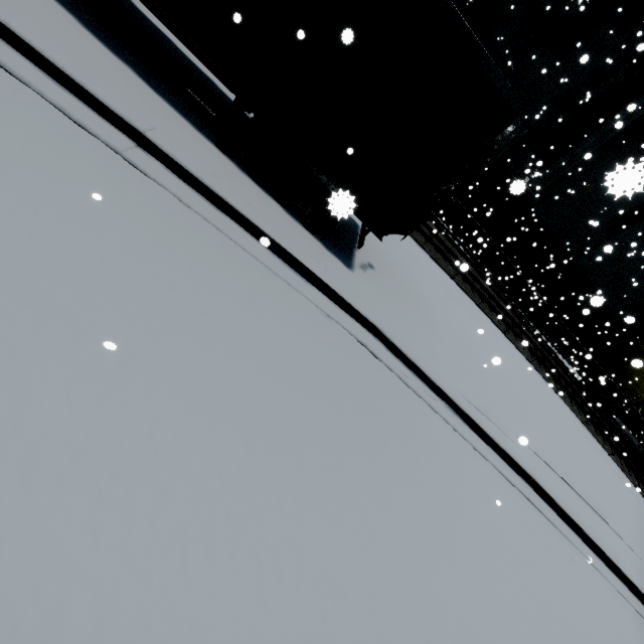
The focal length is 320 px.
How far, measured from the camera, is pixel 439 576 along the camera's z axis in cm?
370

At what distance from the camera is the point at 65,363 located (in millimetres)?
2395

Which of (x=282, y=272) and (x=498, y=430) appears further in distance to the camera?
(x=498, y=430)

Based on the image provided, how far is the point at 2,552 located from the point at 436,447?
16.8 feet

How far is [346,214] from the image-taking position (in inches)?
84.4

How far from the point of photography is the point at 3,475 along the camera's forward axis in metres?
1.86

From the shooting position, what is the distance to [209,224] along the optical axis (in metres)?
4.56

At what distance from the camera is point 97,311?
109 inches

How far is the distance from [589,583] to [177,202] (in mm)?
9976

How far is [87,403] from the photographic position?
2.34 meters

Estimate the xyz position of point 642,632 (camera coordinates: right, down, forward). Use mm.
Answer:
(6594, 6387, 6625)

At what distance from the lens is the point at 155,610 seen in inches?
77.5

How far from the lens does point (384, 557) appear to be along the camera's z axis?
10.9 ft

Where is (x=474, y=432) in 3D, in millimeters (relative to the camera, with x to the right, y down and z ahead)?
(3087, 2231, 6520)

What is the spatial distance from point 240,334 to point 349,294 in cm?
247

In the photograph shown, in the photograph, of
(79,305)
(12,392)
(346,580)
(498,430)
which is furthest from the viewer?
(498,430)

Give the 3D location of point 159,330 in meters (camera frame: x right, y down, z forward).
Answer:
(-1.56, 0.08, 3.09)

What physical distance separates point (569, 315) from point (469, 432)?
29707 millimetres

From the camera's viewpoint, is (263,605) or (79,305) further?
(79,305)

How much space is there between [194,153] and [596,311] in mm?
34961

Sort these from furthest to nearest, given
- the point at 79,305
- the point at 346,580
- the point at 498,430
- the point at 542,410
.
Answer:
1. the point at 542,410
2. the point at 498,430
3. the point at 346,580
4. the point at 79,305

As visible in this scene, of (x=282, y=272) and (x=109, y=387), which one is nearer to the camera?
(x=109, y=387)

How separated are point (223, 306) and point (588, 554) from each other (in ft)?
29.7
